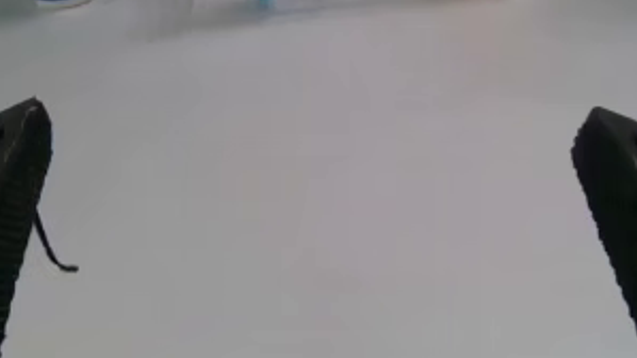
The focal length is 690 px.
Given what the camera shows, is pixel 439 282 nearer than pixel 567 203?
Yes

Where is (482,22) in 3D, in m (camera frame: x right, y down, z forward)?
(0.106, -0.103, 0.459)

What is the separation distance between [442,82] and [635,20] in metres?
0.139

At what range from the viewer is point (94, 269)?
0.321 m

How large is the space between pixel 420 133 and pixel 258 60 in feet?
0.397

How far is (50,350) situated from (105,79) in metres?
0.202

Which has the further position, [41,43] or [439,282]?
[41,43]

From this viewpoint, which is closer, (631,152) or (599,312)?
(631,152)

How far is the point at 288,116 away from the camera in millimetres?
397

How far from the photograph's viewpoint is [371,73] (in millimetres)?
423

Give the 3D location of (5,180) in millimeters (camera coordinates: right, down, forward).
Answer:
(-44, 0, 94)

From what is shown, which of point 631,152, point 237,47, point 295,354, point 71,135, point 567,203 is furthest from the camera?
point 237,47

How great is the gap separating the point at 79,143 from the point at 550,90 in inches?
10.68

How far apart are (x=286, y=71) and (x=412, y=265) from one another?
16.7cm

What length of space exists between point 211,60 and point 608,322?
0.274m

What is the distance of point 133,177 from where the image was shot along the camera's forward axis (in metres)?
0.367

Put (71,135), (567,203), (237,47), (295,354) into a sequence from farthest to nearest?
(237,47)
(71,135)
(567,203)
(295,354)

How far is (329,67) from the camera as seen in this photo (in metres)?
0.431

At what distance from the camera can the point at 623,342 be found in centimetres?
28.6

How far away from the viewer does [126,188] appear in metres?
0.361

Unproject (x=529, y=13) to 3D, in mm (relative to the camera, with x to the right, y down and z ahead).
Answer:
(136, -109, 462)

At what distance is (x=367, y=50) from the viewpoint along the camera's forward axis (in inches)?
17.43

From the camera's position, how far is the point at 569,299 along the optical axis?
301mm
